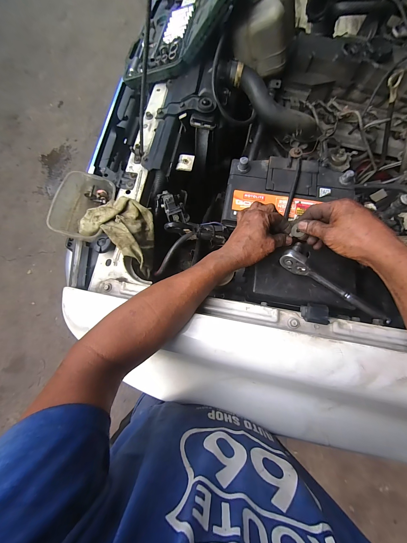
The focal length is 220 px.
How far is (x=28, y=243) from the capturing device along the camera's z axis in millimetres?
1442

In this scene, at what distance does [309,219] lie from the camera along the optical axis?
35.5 centimetres

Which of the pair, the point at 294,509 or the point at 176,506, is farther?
the point at 294,509

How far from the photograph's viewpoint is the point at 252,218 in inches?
13.79

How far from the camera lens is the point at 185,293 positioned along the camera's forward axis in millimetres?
302

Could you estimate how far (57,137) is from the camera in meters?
1.682

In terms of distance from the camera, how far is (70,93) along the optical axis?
5.724ft

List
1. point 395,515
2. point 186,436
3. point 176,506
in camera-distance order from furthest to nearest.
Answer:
point 395,515
point 186,436
point 176,506

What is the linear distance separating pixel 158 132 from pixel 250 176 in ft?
0.795

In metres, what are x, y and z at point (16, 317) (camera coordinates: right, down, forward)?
(-1.116, 0.272, 1.298)

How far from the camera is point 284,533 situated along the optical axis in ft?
0.585

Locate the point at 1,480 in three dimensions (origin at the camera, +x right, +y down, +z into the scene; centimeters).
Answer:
(-13.4, 13.8, 14.4)

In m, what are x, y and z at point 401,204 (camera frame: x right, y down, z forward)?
(0.465, -0.157, 0.512)

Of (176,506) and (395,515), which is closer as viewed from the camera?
(176,506)

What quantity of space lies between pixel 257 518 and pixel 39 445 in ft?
0.612

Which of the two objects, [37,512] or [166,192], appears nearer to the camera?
[37,512]

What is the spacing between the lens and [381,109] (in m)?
0.613

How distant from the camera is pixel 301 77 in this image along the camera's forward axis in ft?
1.851

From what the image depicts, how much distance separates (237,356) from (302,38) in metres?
0.795

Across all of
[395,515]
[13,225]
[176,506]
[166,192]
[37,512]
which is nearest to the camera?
[37,512]

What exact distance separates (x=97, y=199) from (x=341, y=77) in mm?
695

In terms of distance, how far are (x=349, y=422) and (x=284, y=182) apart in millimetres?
434

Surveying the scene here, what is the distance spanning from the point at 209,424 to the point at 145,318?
17.7 cm
